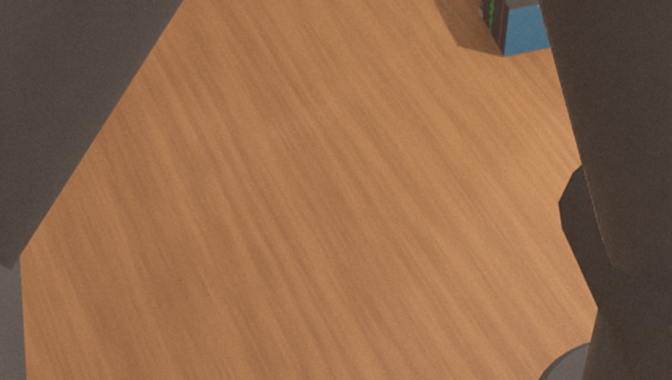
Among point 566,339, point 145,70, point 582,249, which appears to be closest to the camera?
point 582,249

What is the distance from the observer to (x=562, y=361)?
574 mm

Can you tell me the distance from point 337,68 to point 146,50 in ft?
1.77

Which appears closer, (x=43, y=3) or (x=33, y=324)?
(x=43, y=3)

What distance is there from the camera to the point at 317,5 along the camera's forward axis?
2.656 ft

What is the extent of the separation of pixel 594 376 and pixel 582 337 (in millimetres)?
116

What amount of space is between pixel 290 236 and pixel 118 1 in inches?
18.20

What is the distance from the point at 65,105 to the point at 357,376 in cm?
41.1

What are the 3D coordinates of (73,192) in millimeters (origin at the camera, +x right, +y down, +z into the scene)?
(-148, 2, 699)

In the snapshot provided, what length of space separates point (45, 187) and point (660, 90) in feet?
0.64

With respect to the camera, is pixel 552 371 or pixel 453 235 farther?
pixel 453 235

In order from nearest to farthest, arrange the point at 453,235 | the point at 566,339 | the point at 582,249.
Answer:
the point at 582,249, the point at 566,339, the point at 453,235

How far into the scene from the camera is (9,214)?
22.4 centimetres

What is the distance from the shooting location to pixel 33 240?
2.217 ft

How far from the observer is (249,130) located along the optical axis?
0.73 m

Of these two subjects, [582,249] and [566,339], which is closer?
[582,249]

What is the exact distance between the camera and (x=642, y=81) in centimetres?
35.2

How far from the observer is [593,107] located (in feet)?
1.22

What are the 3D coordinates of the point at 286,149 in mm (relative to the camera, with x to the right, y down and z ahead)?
(-29, -24, 720)

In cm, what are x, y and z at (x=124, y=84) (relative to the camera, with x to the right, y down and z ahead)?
(-3.9, -2.0, 23.2)

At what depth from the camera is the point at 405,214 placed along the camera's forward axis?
2.246ft

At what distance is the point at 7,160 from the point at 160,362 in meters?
0.41

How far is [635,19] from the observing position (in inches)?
13.13
